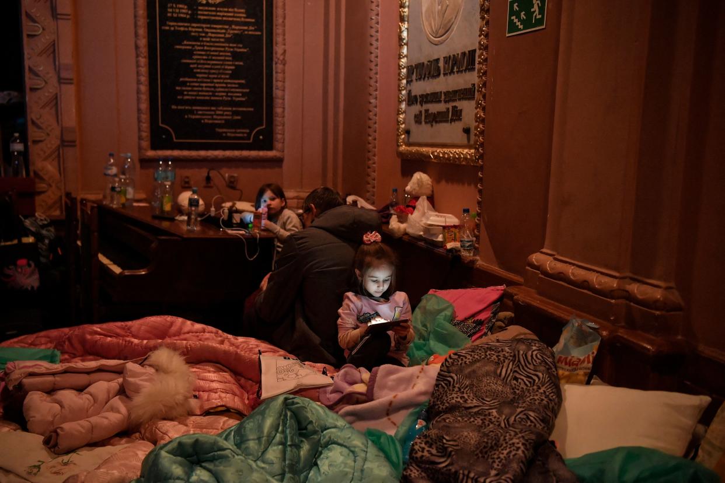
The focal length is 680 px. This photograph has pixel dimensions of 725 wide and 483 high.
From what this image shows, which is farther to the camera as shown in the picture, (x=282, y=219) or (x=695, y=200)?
(x=282, y=219)

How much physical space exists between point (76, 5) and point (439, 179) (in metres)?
2.83

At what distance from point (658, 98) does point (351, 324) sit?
141cm

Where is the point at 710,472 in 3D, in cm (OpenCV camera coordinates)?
(81, 54, 159)

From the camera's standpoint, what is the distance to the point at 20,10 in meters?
4.61

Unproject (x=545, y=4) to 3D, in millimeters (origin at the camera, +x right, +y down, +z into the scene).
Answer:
(730, -945, 2725)

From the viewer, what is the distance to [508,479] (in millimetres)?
1567

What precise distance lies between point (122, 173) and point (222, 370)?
273cm

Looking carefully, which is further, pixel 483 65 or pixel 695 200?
pixel 483 65

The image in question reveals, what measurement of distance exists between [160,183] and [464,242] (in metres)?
2.59

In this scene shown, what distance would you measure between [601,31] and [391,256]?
1129 millimetres

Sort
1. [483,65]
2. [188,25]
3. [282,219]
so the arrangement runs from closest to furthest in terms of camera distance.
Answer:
1. [483,65]
2. [282,219]
3. [188,25]

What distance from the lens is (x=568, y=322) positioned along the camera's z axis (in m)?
2.33

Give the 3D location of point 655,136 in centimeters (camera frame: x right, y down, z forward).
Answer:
(91, -33, 212)

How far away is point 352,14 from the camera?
4957 mm

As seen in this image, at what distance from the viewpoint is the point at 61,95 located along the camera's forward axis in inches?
185

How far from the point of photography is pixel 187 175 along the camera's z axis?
17.0 ft

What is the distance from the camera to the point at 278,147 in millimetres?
5359

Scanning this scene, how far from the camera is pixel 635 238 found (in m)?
2.19

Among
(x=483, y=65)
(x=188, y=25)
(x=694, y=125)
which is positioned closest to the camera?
(x=694, y=125)

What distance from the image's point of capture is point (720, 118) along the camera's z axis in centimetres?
201

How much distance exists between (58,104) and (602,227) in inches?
152

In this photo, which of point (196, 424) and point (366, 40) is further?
point (366, 40)
